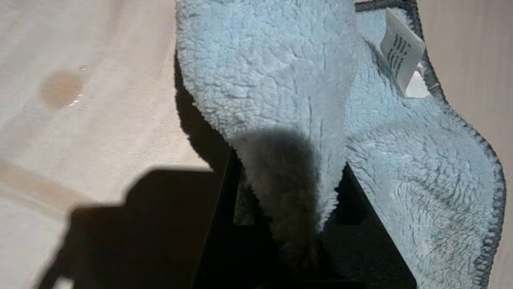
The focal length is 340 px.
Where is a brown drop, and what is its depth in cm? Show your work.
Pixel: (61, 87)
Opposite edges: (47, 105), (75, 73)
Size in pixels = sqrt((75 - 47)^2 + (105 - 73)^2) = 43 px
Real size ≈ 1.5 cm
Depth = focal length * real size / size in pixels = 340 * 1.5 / 43 = 11.9 cm
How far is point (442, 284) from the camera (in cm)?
12.7
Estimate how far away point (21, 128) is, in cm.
11.7
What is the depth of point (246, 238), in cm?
7.7
